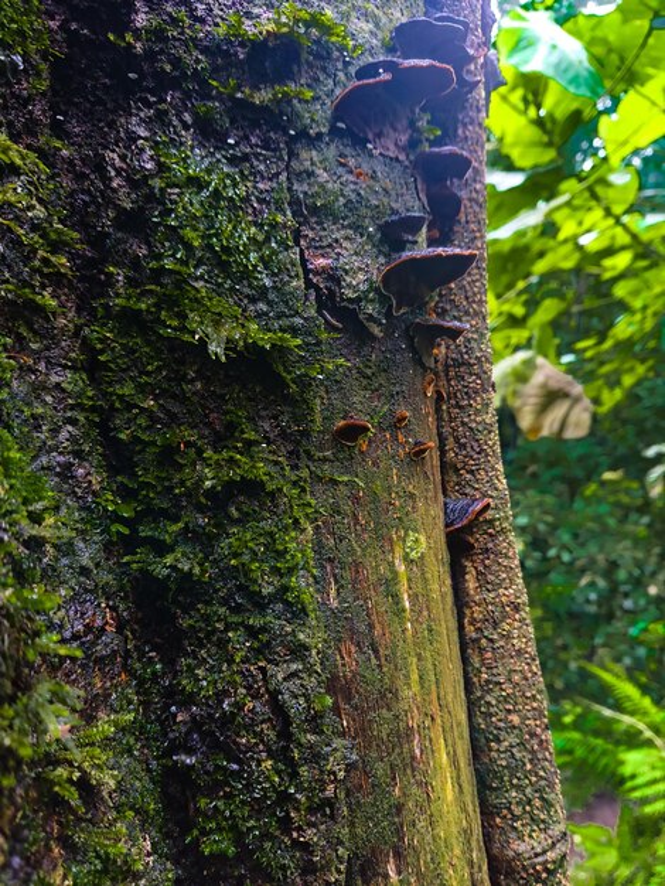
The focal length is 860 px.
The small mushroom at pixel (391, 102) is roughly 66 millimeters across.
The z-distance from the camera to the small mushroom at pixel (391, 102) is 500 millimeters.
